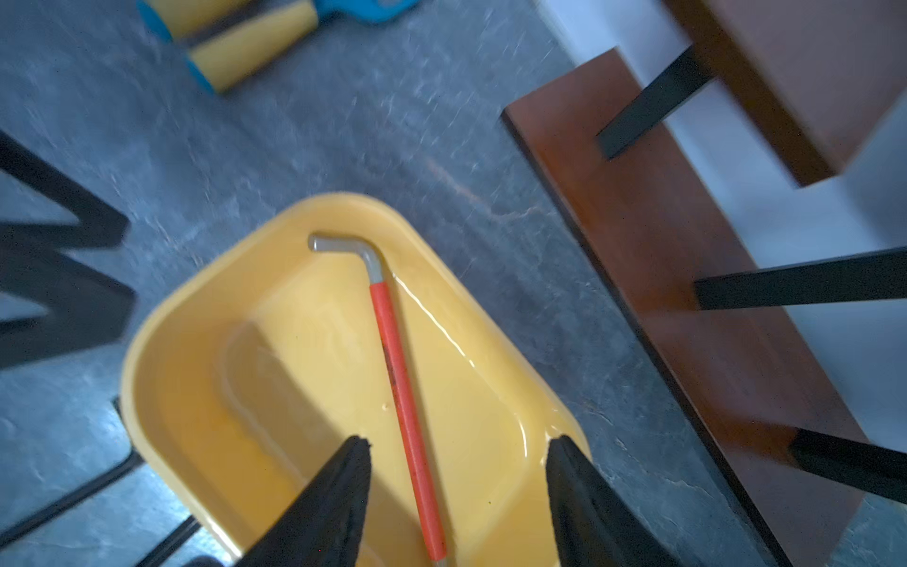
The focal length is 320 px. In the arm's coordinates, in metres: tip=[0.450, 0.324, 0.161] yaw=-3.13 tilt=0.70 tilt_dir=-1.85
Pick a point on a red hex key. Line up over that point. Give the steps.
Red hex key: at (397, 373)
Spot straight below the gripper: (411, 396)
Gap right in the picture ~ -0.011 m
Gap up in the picture ~ 0.014 m
Picture right, in the arm's axes = (cos(yaw), sin(yaw)) = (cos(-3.13), sin(-3.13)) = (-1.000, -0.012)
Picture up, in the arm's axes = (-sin(yaw), cos(yaw)) = (0.012, -1.000)
Move = gap right * picture right + gap up * picture up = -0.011 * (-1.000, -0.012) + 0.014 * (0.012, -1.000) = (0.011, -0.014) m
New position = tip + move = (0.450, 0.324) + (0.011, -0.014) = (0.461, 0.310) m
Distance to move = sqrt(0.011**2 + (-0.014)**2) = 0.018 m
Lined up already (within 0.02 m)? 0.018 < 0.02, so yes
